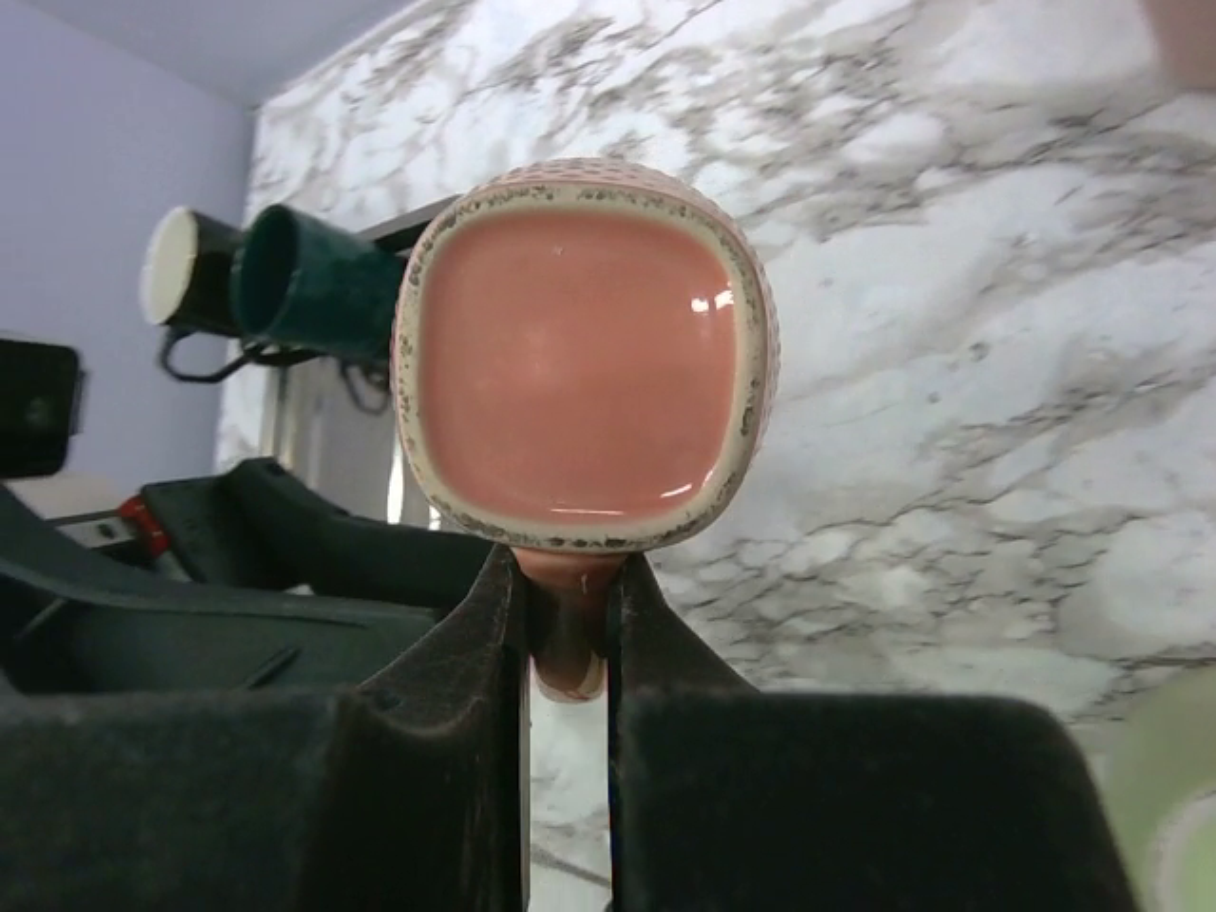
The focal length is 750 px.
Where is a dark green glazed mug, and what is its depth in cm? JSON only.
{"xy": [314, 285], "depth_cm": 47.3}
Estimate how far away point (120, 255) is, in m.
0.669
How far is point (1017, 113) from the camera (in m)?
0.296
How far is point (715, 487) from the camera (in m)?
0.100
